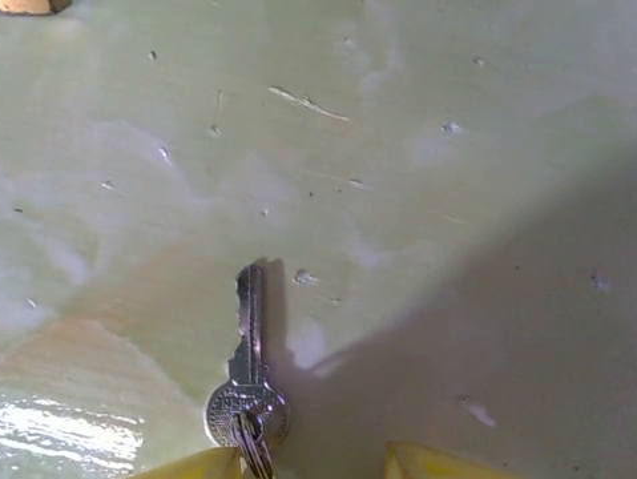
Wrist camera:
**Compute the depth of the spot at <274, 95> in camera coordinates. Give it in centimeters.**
10.0 centimeters.

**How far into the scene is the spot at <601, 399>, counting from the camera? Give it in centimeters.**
9.4 centimeters.

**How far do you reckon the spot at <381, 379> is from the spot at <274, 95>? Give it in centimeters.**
5.7 centimeters.

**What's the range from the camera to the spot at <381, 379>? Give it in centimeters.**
9.5 centimeters.

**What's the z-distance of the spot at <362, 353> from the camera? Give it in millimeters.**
95 millimeters.

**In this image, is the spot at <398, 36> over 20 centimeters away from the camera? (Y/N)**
N.

